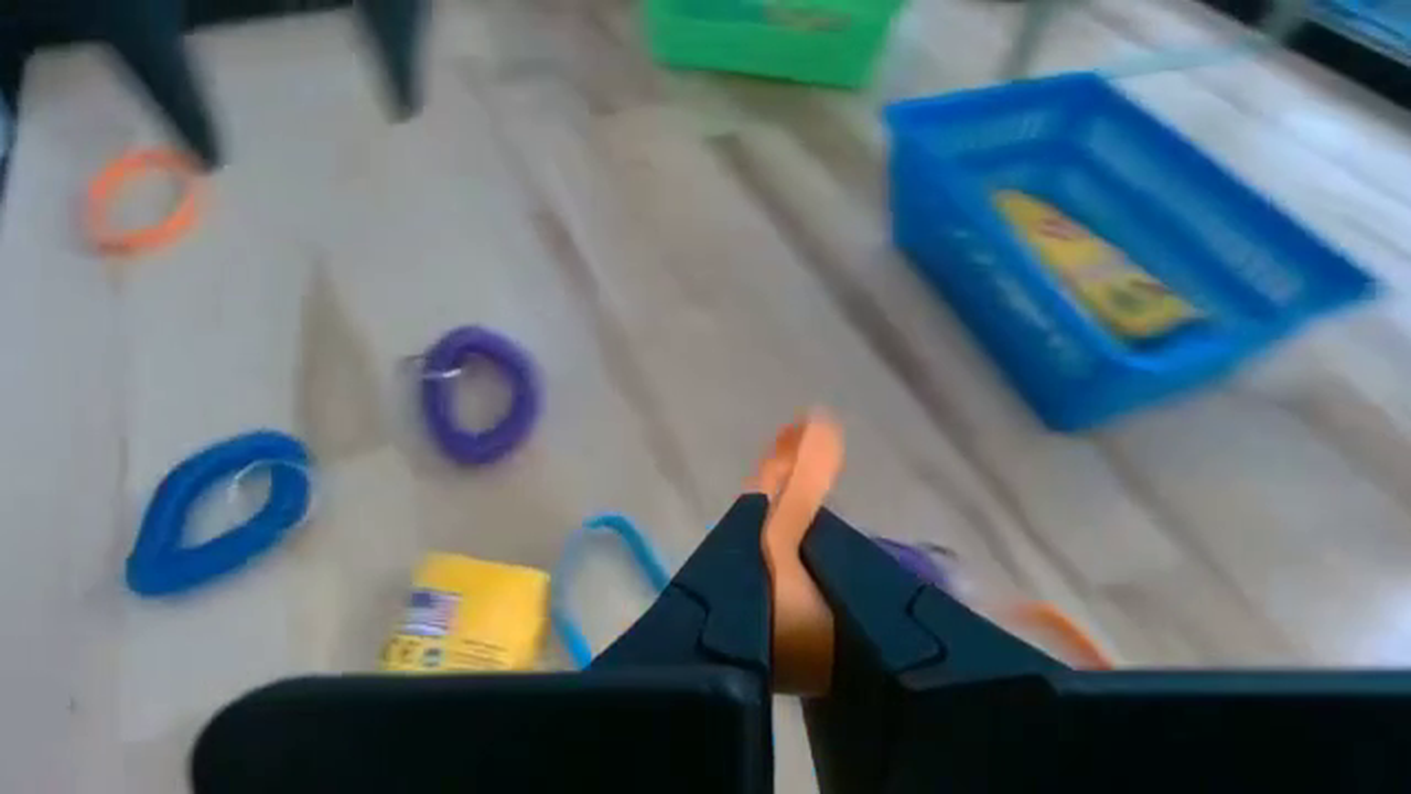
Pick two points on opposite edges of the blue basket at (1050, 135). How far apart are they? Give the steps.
Actual span: about 11.8 cm
Edge pixels: (973, 330), (1194, 147)
Apparent span = sqrt((1194 - 973)^2 + (330 - 147)^2) = 287 px
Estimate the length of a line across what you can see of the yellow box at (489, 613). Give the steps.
Actual span: about 3.8 cm
Edge pixels: (404, 613), (545, 613)
Apparent span = 545 - 404 = 141 px
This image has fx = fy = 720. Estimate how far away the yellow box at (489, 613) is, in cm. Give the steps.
Depth = focal length * actual span / apparent span = 720 * 3.8 / 141 = 19.4 cm
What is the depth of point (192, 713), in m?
0.192
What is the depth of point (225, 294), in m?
0.291
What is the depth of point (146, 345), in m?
0.271
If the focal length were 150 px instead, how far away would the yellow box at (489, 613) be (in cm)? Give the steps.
Depth = focal length * actual span / apparent span = 150 * 3.8 / 141 = 4.0 cm
